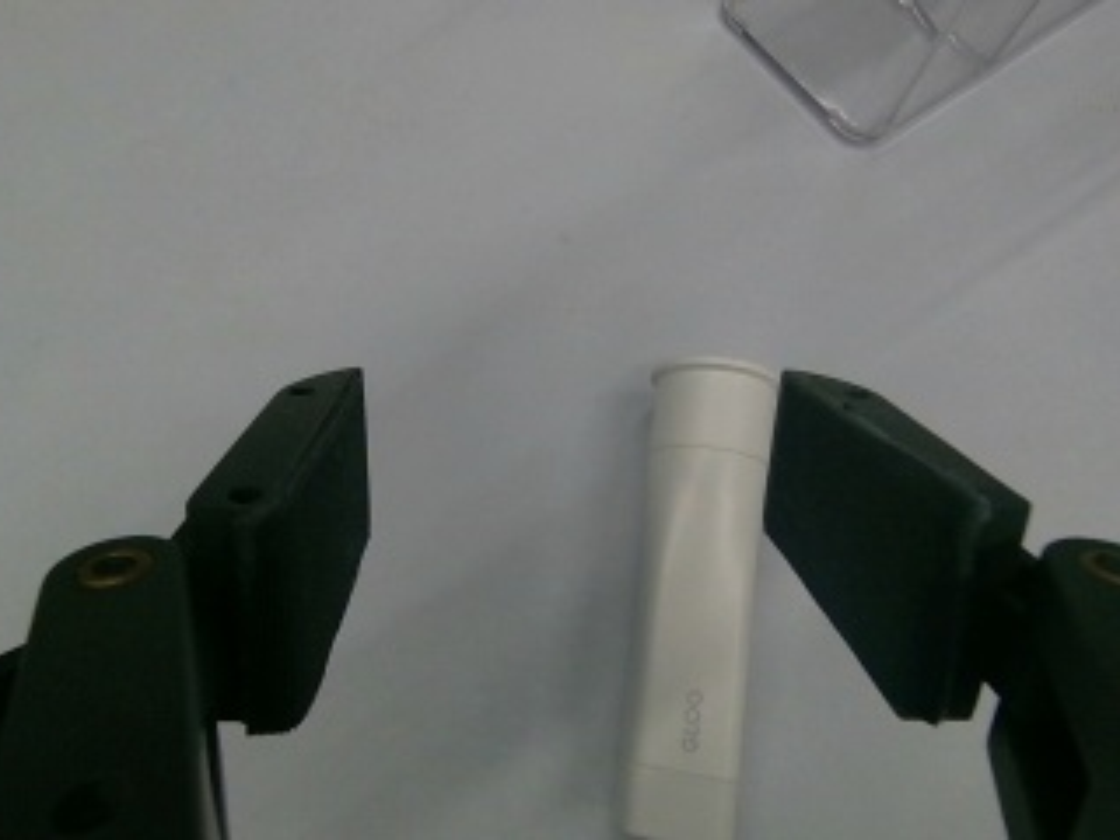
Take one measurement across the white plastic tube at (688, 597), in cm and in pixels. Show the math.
Physical size ~ 2.0 cm
Endpoints: (641, 594), (749, 603)
Size in the image = sqrt((749 - 641)**2 + (603 - 594)**2) = 108 px
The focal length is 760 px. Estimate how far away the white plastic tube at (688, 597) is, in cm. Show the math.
Depth = focal length * physical size / size in the image = 760 * 2.0 / 108 = 14.1 cm
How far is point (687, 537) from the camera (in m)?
0.141
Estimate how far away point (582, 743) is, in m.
0.152
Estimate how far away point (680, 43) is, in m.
0.204
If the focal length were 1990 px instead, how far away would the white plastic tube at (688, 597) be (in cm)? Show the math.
Depth = focal length * physical size / size in the image = 1990 * 2.0 / 108 = 36.9 cm
